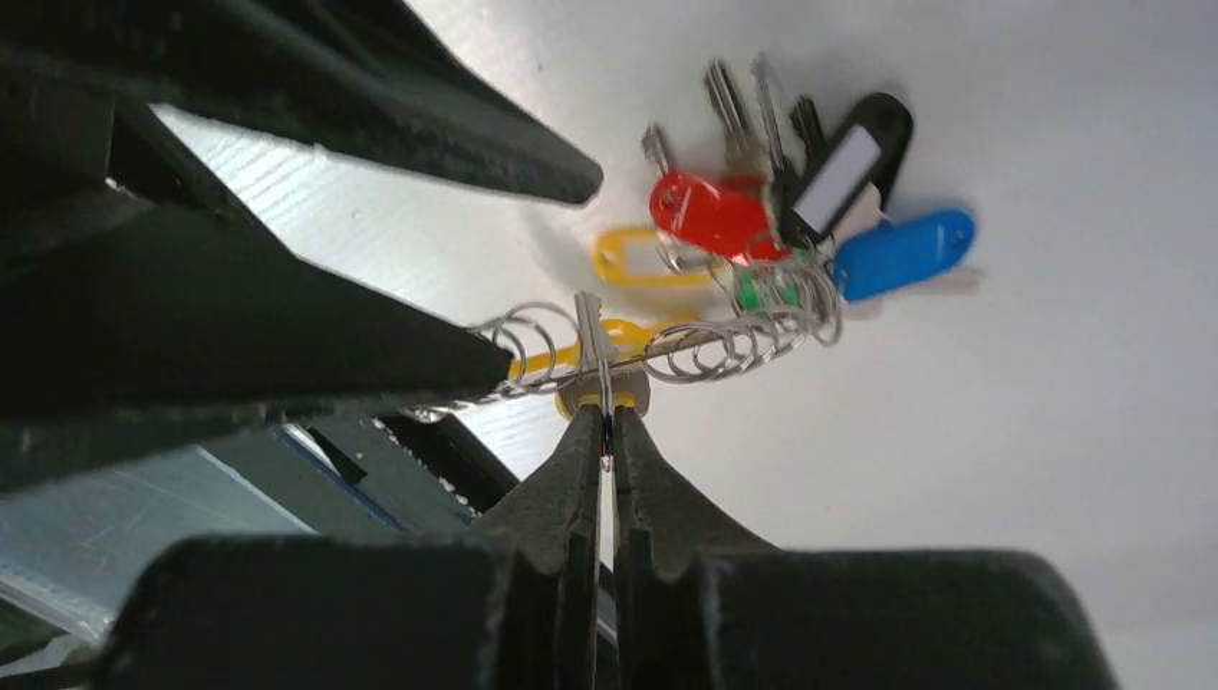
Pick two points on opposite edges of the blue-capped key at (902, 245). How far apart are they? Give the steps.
Physical size ~ 2.1 cm
Edge pixels: (895, 224), (914, 282)
Apparent size = sqrt((914 - 895)**2 + (282 - 224)**2) = 61 px
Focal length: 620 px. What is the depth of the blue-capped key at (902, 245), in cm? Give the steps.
Distance = focal length * physical size / apparent size = 620 * 2.1 / 61 = 21.3 cm
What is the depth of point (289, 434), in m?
0.34
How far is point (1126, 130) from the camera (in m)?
0.17
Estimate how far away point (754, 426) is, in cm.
27.5
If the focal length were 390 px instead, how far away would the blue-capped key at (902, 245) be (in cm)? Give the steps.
Distance = focal length * physical size / apparent size = 390 * 2.1 / 61 = 13.4 cm
